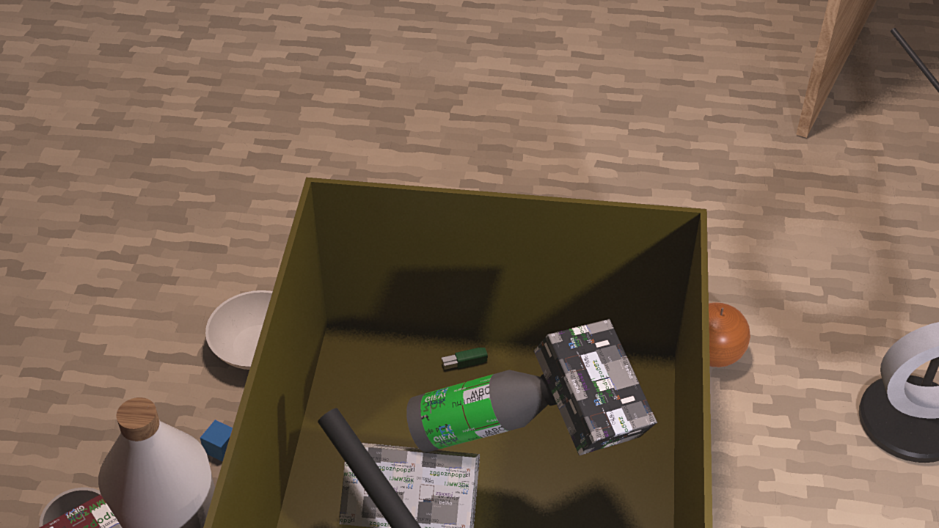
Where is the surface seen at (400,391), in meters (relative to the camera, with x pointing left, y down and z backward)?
(0.073, 0.137, -1.408)

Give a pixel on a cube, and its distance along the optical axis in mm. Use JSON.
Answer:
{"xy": [216, 439], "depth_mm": 1335}

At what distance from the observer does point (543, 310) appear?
141.7 centimetres

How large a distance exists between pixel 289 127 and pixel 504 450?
22.83 inches

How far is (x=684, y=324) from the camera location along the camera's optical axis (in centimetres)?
135.7

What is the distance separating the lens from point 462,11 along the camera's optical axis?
6.203 feet

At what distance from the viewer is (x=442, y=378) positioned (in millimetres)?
1421

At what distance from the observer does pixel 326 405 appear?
1.395 metres

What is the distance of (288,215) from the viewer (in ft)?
5.246

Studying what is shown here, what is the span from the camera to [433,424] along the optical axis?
1217 mm

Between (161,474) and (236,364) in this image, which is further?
(236,364)

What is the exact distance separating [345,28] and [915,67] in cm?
79.3

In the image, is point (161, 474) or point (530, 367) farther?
point (530, 367)

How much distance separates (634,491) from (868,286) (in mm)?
410

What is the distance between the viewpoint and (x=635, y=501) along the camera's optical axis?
1.313m

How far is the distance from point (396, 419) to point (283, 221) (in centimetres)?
33.5

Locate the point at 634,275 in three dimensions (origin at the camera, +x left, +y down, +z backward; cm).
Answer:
(-17.1, 1.2, -136.2)

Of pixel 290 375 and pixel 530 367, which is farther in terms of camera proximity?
pixel 530 367
